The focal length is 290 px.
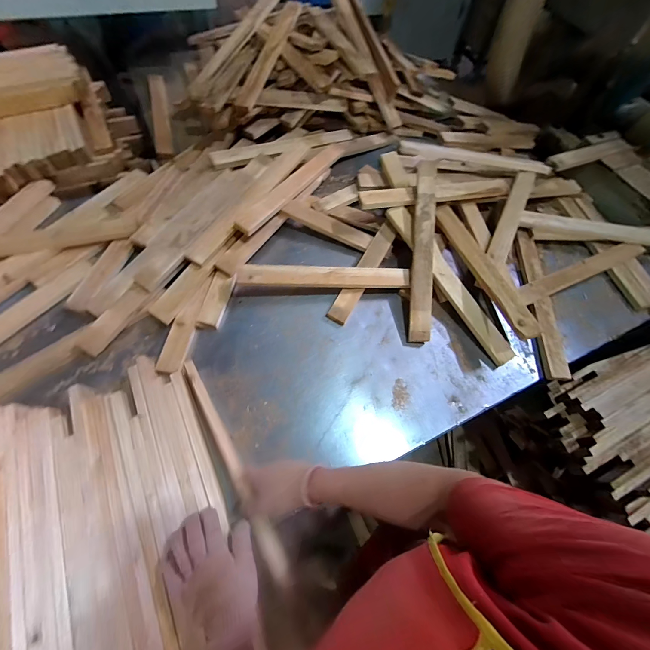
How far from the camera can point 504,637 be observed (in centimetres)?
17.0

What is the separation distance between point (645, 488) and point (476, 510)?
0.922 m

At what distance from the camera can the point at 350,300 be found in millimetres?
757

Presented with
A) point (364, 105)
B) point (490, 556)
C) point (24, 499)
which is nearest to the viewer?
point (490, 556)

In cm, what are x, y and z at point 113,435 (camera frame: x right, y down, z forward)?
(-39.7, 20.7, 54.5)

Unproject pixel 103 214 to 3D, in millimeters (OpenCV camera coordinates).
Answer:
(-619, -309, 812)

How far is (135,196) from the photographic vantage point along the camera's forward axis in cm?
85.7

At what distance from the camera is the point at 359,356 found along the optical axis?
2.349ft

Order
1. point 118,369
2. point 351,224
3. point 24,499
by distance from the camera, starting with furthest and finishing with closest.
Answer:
point 351,224
point 118,369
point 24,499

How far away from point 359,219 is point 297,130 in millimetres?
474

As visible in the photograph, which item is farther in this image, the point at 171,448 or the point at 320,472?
the point at 171,448

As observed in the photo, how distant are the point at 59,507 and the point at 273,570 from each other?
0.381 metres

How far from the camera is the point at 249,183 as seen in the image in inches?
32.58

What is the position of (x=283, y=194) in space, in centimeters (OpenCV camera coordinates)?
(-12.1, -37.6, 84.0)

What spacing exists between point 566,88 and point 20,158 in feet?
6.465

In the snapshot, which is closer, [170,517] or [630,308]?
[170,517]

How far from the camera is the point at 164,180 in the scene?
2.917ft

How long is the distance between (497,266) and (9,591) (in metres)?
1.149

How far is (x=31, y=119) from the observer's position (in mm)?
879

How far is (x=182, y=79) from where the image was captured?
4.008ft

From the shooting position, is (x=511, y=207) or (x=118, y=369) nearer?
(x=118, y=369)

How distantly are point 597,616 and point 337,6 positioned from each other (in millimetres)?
1605

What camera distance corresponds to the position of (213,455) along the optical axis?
1.866ft
